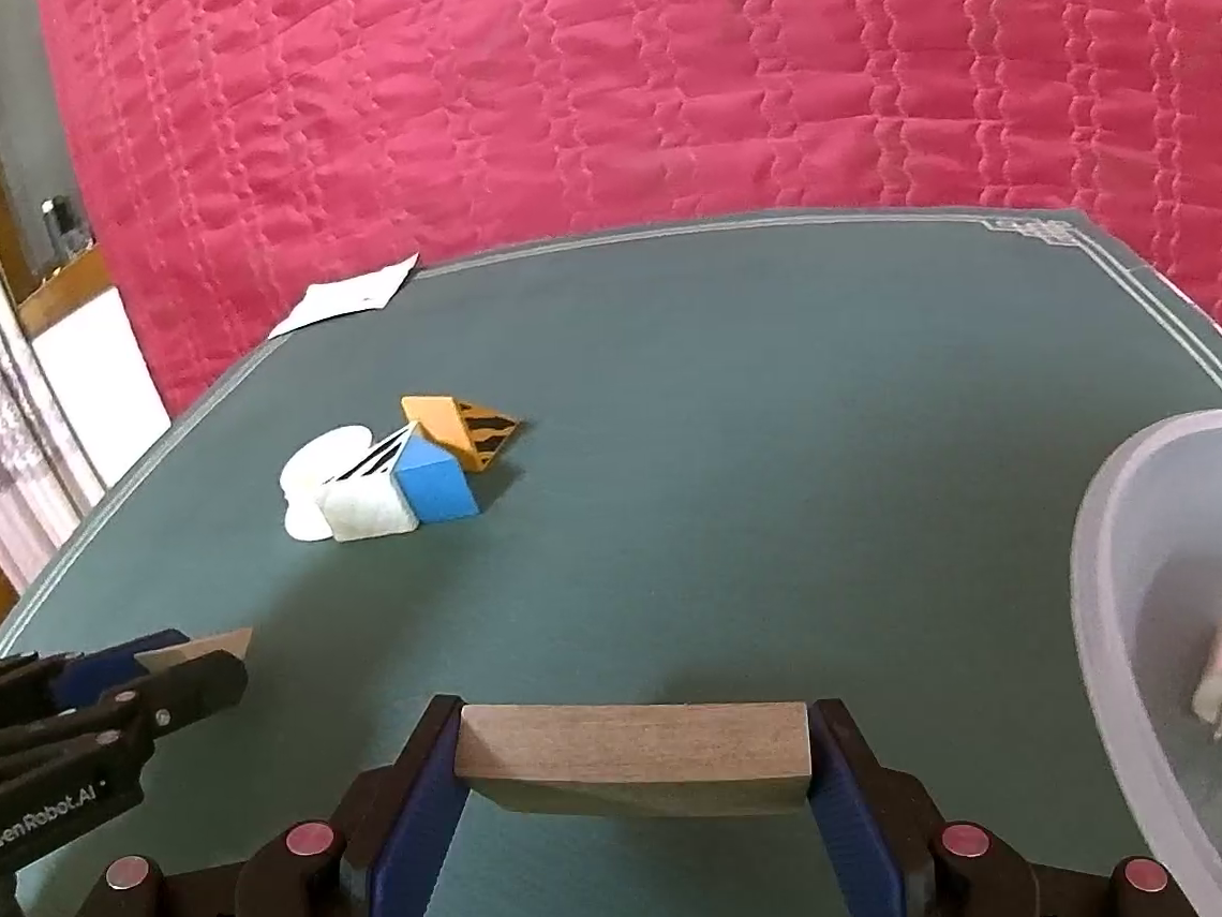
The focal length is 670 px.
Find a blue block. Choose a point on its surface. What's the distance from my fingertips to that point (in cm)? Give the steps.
Where the fingertips would meet: pixel (640, 723), depth ≈ 12.9 cm
Blue block: pixel (432, 484), depth ≈ 25.6 cm
Ahead = object depth - fingertip depth = 25.6 - 12.9 = 12.7 cm
Right of the fingertips ≈ -8.2 cm
Down from the fingertips ≈ -5.9 cm
Straight-line distance = √(ahead² + right² + down²) = √(12.7² + (-8.2)² + (-5.9)²) = 16.2 cm
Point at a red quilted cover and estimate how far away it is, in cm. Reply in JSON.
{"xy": [338, 43], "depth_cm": 48.7}
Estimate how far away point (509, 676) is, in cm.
20.1
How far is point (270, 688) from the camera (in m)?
0.22
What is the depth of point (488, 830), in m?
0.16
